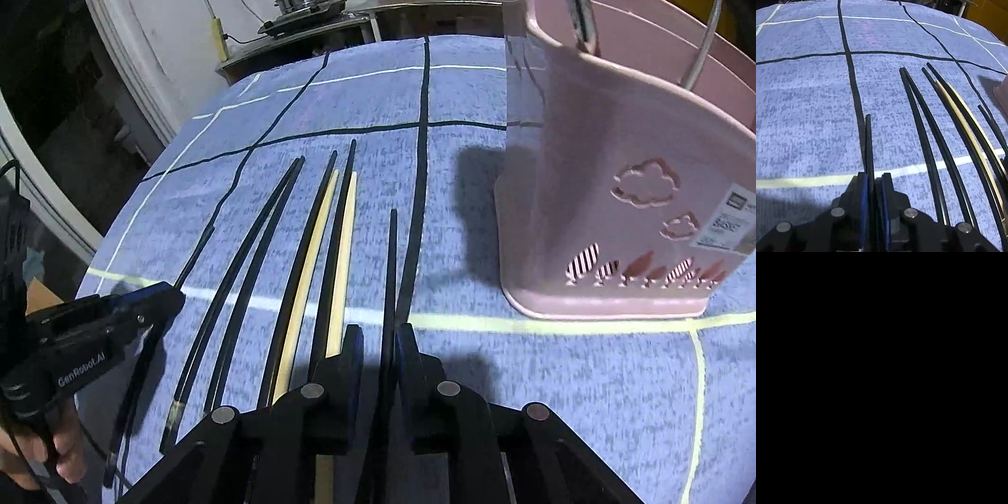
The point at (846, 172) is at a depth of one hundred twenty-three millimetres.
From the viewpoint of this photo, the blue cloth at (775, 114) is one hundred thirty-eight millimetres away.
The camera is separated from the black chopstick at (869, 142) by one hundred forty-one millimetres.
Measured in 3D, the distance from the black chopstick at (869, 142) to the blue cloth at (775, 114) is eighty-nine millimetres.
The point at (886, 115) is at a depth of one hundred sixty-one millimetres.
